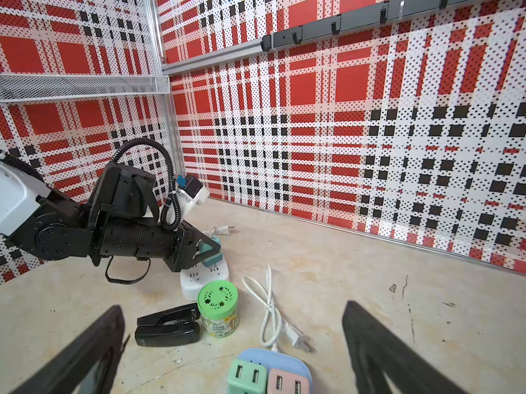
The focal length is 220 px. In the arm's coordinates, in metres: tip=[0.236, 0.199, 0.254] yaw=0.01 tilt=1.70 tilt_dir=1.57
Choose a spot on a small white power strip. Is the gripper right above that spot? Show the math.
Small white power strip: pixel (191, 286)
Going straight down, the gripper lands: below the image
Offset right in the image ≈ -0.088 m
Offset up in the image ≈ 0.266 m
Image right, in the arm's axes = (cos(yaw), sin(yaw)) = (cos(0.01), sin(0.01)) = (1.000, 0.010)
Image up, in the arm's axes = (-sin(yaw), cos(yaw)) = (-0.010, 1.000)
Move = offset right × image right + offset up × image up = -0.088 × (1.000, 0.010) + 0.266 × (-0.010, 1.000) = (-0.091, 0.265) m
Goal = tip + move = (0.236, 0.199) + (-0.091, 0.265) = (0.145, 0.464) m
Distance to move = √((-0.091)² + 0.265²) = 0.280 m
Lined up (within 0.02 m)? 0.280 ≥ 0.02, so no
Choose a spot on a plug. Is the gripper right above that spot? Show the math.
Plug: pixel (210, 245)
Going straight down, the gripper lands: below the image
Offset right in the image ≈ -0.046 m
Offset up in the image ≈ 0.293 m
Image right, in the arm's axes = (cos(yaw), sin(yaw)) = (cos(0.01), sin(0.01)) = (1.000, 0.010)
Image up, in the arm's axes = (-sin(yaw), cos(yaw)) = (-0.010, 1.000)
Move = offset right × image right + offset up × image up = -0.046 × (1.000, 0.010) + 0.293 × (-0.010, 1.000) = (-0.049, 0.293) m
Goal = tip + move = (0.236, 0.199) + (-0.049, 0.293) = (0.187, 0.492) m
Distance to move = √((-0.049)² + 0.293²) = 0.297 m
Lined up (within 0.02 m)? 0.297 ≥ 0.02, so no
